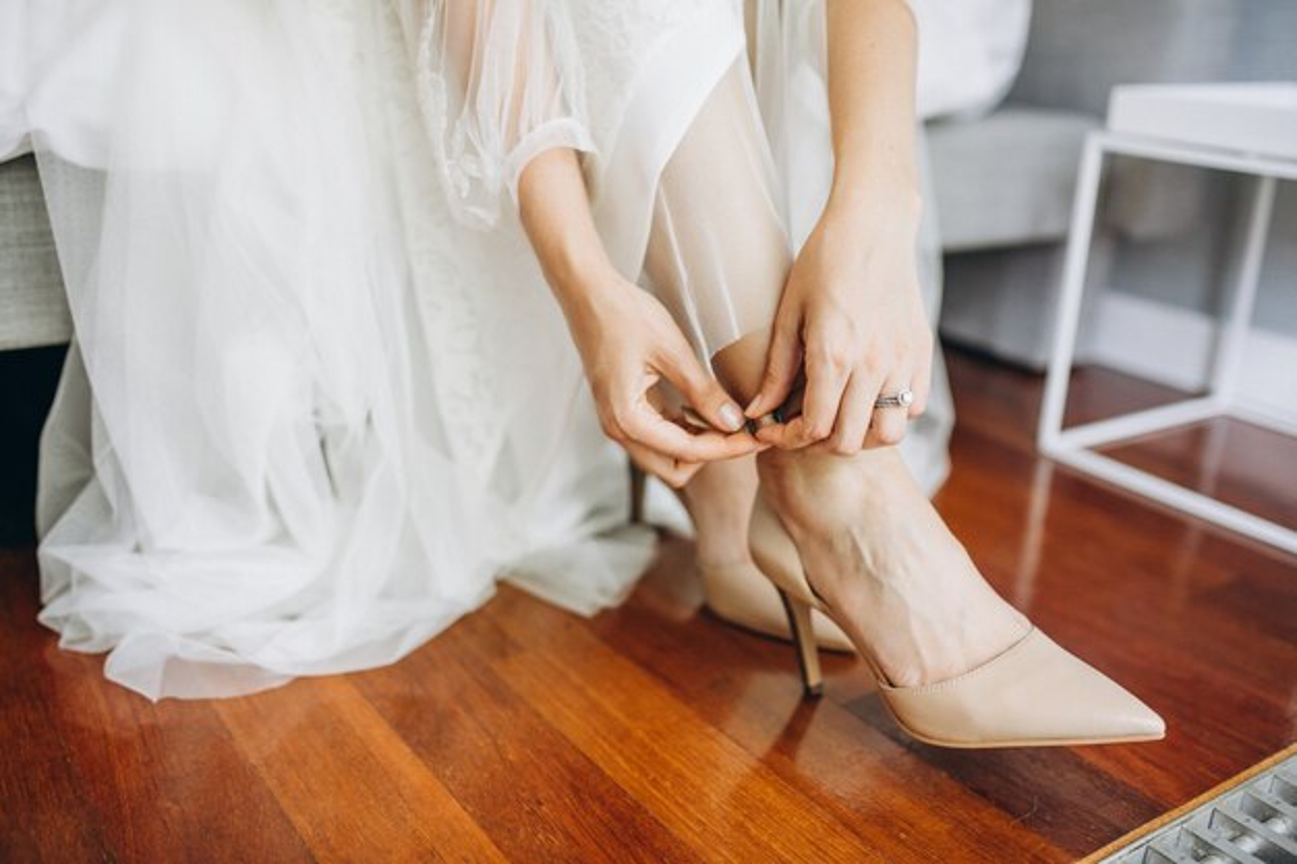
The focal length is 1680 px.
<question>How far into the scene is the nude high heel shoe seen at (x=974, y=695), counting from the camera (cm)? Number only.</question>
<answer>90.8</answer>
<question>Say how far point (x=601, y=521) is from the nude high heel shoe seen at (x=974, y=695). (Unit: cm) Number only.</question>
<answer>39.4</answer>
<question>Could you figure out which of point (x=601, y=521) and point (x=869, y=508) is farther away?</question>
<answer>point (x=601, y=521)</answer>
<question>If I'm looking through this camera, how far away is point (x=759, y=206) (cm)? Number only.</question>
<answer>93.2</answer>
